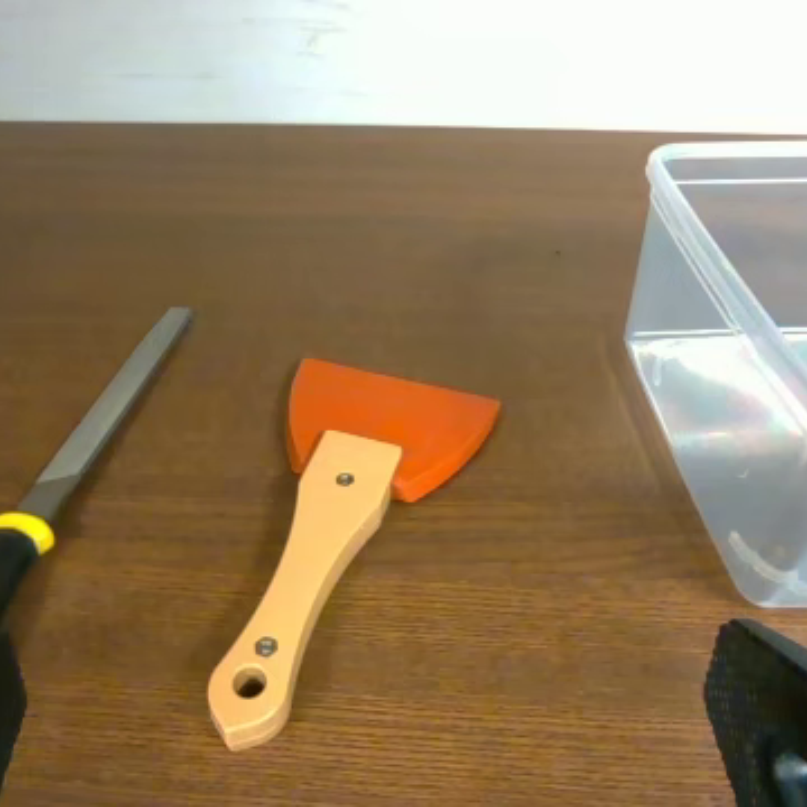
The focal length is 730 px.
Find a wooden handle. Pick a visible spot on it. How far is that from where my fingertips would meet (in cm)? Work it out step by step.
Where the fingertips would meet: at (364, 663), depth ≈ 9.5 cm
Wooden handle: at (346, 485), depth ≈ 28.5 cm
Forward = object depth - fingertip depth = 28.5 - 9.5 = 19.0 cm
Right of the fingertips ≈ -0.9 cm
Down from the fingertips ≈ -0.3 cm
Straight-line distance = √(forward² + right² + down²) = √(19.0² + (-0.9)² + (-0.3)²) = 19.0 cm
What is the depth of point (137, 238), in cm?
45.9
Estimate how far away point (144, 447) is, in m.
0.32
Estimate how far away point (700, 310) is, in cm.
27.4
